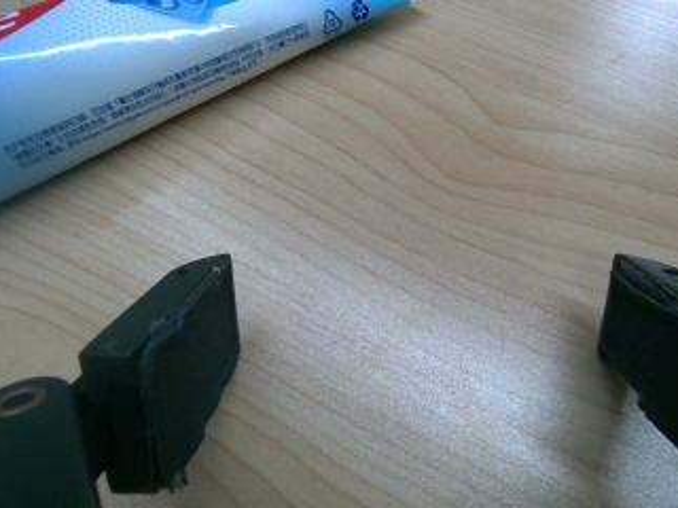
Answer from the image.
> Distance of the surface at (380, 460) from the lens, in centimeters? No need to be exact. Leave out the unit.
9
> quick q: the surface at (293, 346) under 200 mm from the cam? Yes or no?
Yes.
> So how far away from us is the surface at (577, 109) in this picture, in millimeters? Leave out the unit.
132
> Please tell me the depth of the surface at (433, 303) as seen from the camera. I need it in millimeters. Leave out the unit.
107
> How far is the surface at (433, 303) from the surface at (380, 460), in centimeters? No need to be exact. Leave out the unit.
4
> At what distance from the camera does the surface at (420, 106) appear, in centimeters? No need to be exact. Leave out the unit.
14
